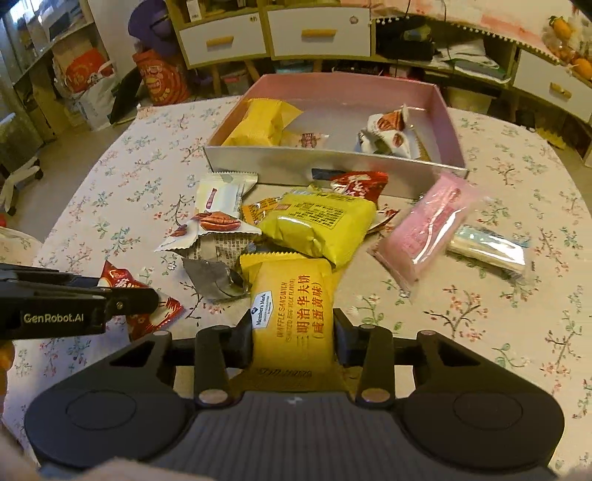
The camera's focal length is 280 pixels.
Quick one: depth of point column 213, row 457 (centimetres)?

4 cm

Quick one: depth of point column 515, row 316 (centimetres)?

17 cm

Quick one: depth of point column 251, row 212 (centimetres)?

24 cm

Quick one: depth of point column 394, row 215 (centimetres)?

23 cm

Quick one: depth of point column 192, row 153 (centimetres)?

33 cm

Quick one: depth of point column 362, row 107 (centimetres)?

34 cm

